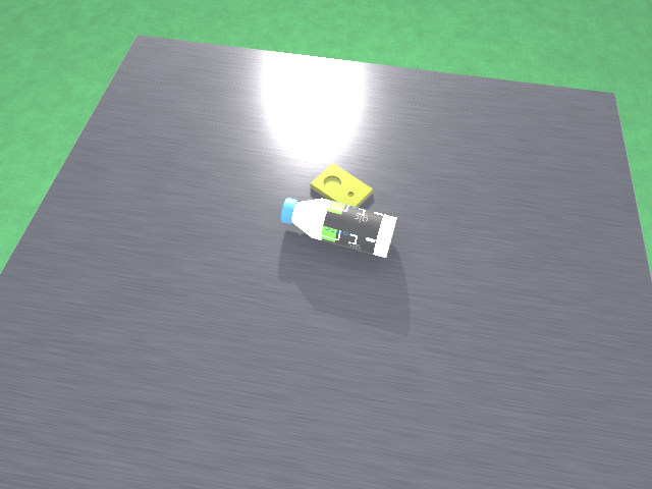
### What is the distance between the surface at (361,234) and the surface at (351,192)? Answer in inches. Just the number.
3.6

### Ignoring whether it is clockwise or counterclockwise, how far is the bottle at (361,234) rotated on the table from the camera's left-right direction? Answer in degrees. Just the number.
17

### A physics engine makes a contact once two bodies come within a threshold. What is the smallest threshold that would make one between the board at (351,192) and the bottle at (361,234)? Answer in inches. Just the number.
0.5

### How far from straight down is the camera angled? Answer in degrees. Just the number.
31

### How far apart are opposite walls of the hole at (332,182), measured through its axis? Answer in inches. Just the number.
0.9

